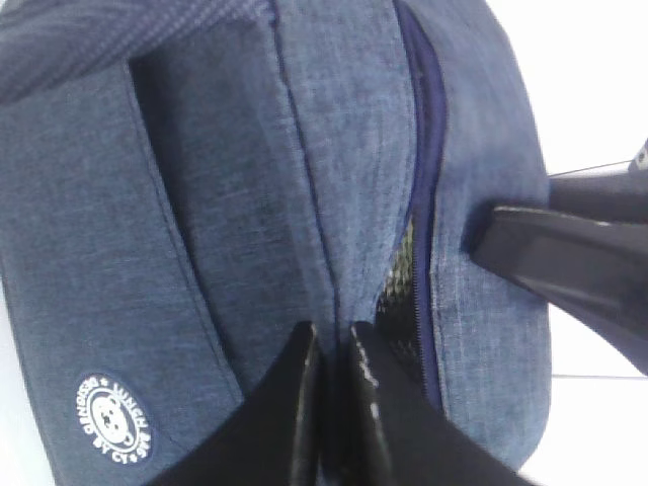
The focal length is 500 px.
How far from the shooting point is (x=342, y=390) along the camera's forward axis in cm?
10.5

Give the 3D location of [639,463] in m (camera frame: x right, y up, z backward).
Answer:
(0.438, -0.329, -0.696)

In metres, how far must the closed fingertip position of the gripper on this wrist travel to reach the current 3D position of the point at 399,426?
0.046

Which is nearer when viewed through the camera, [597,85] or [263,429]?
[263,429]

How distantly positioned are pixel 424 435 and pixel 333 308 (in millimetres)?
36

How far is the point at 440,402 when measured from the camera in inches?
5.49

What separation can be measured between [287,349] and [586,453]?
0.808m

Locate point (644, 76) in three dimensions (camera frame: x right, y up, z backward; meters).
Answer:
(0.319, 0.150, -0.501)

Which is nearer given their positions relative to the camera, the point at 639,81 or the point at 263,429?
the point at 263,429

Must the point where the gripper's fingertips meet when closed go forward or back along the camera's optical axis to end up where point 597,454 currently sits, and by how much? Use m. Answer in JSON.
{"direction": "forward", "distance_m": 0.606}

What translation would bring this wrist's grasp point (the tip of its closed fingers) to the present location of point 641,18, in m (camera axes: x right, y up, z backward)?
(0.304, 0.236, -0.364)

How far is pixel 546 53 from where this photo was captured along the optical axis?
0.538m

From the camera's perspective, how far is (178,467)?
64 mm

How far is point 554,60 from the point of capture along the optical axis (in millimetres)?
537

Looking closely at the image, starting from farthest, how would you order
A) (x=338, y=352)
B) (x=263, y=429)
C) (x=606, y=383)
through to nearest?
1. (x=606, y=383)
2. (x=338, y=352)
3. (x=263, y=429)

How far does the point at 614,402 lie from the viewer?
27.18 inches

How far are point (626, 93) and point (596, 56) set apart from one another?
1.91 inches

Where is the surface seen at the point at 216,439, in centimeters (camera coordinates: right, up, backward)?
(-1.5, -3.0, -7.1)

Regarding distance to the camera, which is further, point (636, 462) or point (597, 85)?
point (636, 462)

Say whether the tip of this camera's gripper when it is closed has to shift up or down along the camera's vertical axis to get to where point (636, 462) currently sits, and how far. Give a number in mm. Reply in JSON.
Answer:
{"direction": "down", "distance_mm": 294}

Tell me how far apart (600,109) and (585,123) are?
19mm

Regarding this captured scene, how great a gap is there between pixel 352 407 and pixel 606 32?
54.2cm

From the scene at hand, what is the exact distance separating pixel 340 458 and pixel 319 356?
0.023 m

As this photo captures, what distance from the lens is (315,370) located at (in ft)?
0.315

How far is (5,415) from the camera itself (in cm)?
21.3

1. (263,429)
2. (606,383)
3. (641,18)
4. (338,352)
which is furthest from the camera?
(606,383)

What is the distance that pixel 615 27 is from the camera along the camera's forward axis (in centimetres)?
49.7
